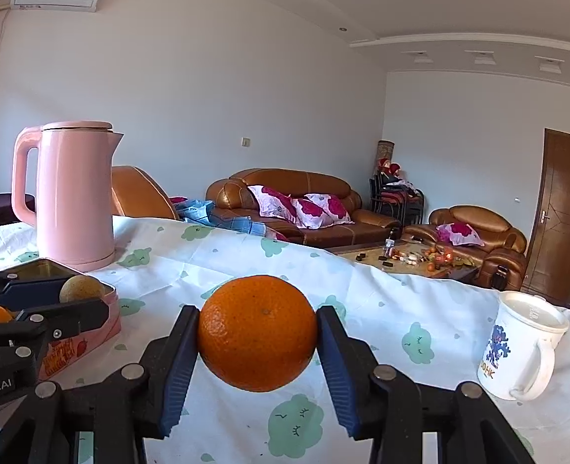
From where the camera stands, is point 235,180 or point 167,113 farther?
point 235,180

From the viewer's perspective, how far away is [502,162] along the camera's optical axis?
3.183 m

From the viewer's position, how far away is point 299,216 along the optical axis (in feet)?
8.860

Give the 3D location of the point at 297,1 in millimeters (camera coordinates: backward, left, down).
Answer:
(-2666, -208, -2550)

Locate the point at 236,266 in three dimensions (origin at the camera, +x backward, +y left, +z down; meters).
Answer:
(-0.441, 0.070, 0.051)

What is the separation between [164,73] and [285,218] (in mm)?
1674

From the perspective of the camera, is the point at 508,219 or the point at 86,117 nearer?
the point at 86,117

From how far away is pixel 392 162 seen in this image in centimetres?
442.4

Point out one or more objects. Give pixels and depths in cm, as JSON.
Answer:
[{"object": "orange", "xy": [258, 333], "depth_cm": 9.9}, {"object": "bench", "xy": [401, 305], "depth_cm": 37.3}]

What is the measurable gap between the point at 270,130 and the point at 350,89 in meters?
1.569

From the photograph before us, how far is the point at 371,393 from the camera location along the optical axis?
0.232 ft

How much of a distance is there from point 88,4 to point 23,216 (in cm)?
239.0

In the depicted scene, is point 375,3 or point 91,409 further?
point 375,3

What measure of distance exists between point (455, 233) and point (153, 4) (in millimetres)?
3760

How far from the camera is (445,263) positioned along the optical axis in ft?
5.953

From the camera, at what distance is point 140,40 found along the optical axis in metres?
2.023

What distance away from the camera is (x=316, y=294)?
40.6 cm

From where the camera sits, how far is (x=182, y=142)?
255.0 cm
